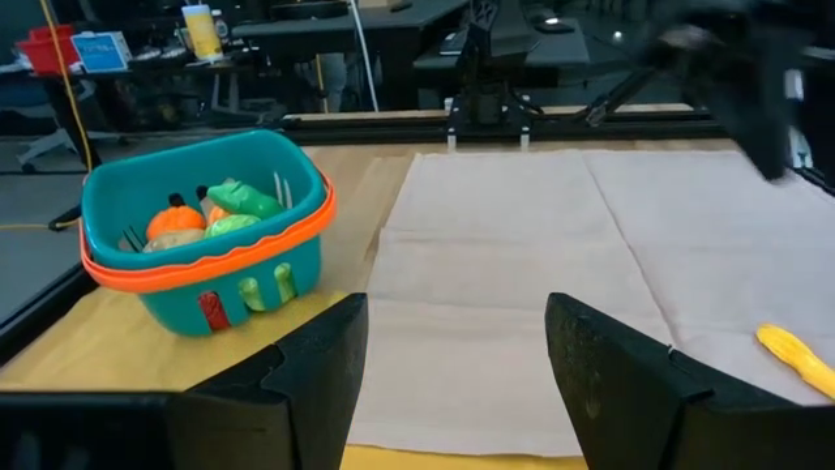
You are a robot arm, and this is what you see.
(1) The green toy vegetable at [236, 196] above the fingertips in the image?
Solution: Yes
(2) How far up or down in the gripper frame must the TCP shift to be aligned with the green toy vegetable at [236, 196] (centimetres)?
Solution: Down 3.5 cm
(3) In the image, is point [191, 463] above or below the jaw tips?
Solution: Below
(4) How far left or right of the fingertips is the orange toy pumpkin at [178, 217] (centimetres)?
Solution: Left 24.8 cm
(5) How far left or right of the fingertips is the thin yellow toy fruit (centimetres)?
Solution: Right 22.4 cm
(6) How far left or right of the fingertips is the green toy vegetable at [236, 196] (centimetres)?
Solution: Left 17.2 cm
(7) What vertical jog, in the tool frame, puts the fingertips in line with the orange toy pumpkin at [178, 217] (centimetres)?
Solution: Down 6.4 cm
